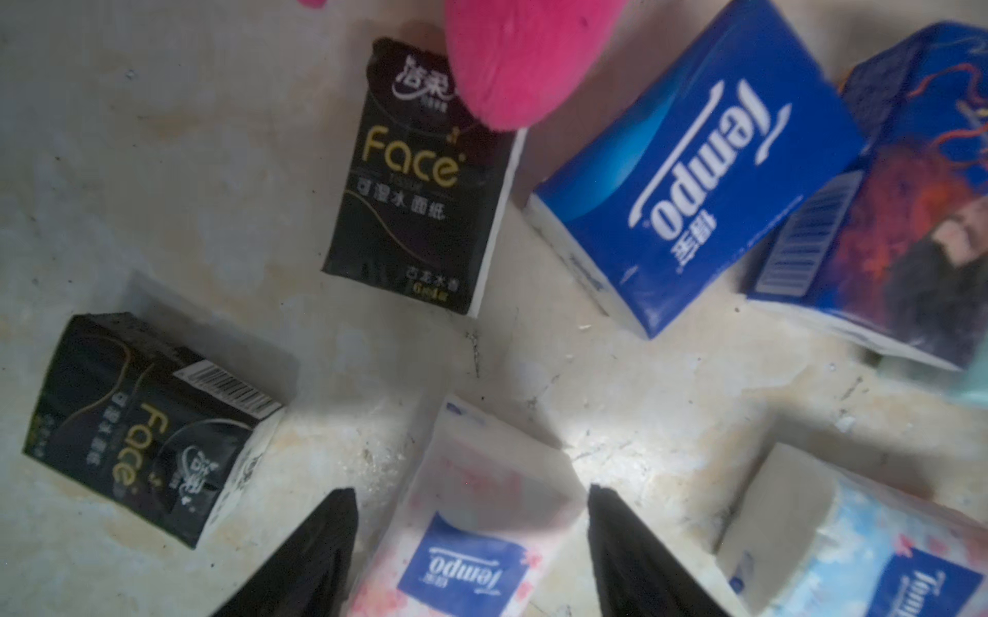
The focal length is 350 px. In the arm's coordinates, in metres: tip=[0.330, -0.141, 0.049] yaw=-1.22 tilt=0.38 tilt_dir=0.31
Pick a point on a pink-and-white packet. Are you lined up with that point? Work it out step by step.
Pink-and-white packet: pixel (470, 535)
Where the gripper would land: (479, 493)
Offset right in the image ≈ -0.003 m
Offset up in the image ≈ -0.013 m
Image right, in the arm's axes = (cos(yaw), sin(yaw)) = (cos(-1.22), sin(-1.22)) = (0.344, -0.939)
Image up, in the arm's axes = (-sin(yaw), cos(yaw)) = (0.939, 0.344)
Move = offset right · image right + offset up · image up = -0.003 · (0.344, -0.939) + (-0.013) · (0.939, 0.344) = (-0.013, -0.002) m
Goal = tip + move = (0.330, -0.141) + (-0.013, -0.002) = (0.317, -0.143) m
Distance to move = √((-0.013)² + (-0.002)²) = 0.013 m
Lined up (within 0.02 m)? 0.013 < 0.02, so yes
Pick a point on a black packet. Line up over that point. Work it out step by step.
Black packet: pixel (423, 186)
Where the gripper would land: (479, 493)
Offset right in the image ≈ -0.015 m
Offset up in the image ≈ 0.081 m
Image right, in the arm's axes = (cos(yaw), sin(yaw)) = (cos(-1.22), sin(-1.22)) = (0.344, -0.939)
Image up, in the arm's axes = (-sin(yaw), cos(yaw)) = (0.939, 0.344)
Move = offset right · image right + offset up · image up = -0.015 · (0.344, -0.939) + 0.081 · (0.939, 0.344) = (0.071, 0.042) m
Goal = tip + move = (0.330, -0.141) + (0.071, 0.042) = (0.401, -0.099) m
Distance to move = √(0.071² + 0.042²) = 0.082 m
Lined up already (within 0.02 m)? 0.082 ≥ 0.02, so no
